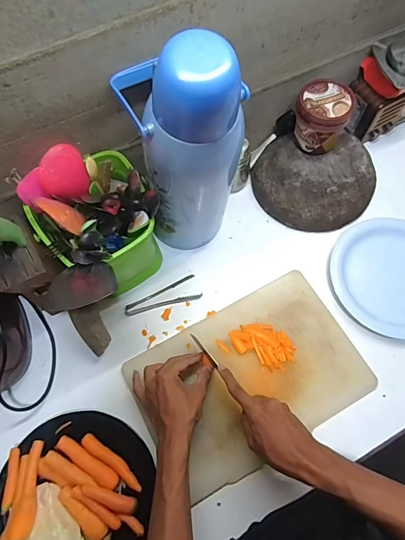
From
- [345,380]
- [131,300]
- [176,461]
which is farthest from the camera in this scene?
[131,300]

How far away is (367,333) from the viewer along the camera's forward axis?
2.060ft

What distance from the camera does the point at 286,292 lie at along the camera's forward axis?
0.64m

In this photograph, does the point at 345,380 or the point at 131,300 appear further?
the point at 131,300

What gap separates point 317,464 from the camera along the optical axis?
0.44 m

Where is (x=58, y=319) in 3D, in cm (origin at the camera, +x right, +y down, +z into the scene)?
(-24.6, 8.5, 63.5)

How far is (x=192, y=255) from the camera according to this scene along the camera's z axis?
2.231ft

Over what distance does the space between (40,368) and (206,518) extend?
0.34 m

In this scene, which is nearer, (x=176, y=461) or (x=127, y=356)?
(x=176, y=461)

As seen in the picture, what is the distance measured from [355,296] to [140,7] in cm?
52.6

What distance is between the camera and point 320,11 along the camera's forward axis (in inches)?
21.43

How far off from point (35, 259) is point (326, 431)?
0.49 metres

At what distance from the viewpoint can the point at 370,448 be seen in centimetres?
55.6

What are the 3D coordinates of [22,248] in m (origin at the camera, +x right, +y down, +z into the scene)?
(-0.233, -0.027, 0.482)

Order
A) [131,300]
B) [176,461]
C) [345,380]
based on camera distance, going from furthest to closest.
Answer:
[131,300] → [345,380] → [176,461]

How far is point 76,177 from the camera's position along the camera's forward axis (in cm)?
52.7

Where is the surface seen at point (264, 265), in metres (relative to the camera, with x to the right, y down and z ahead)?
(0.115, -0.008, 0.690)

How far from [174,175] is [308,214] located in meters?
0.31

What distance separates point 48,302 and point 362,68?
701 mm

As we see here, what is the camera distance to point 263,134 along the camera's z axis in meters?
0.73

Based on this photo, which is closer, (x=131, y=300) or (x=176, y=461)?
(x=176, y=461)

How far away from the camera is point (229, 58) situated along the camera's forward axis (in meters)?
0.35

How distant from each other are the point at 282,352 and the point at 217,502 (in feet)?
0.78
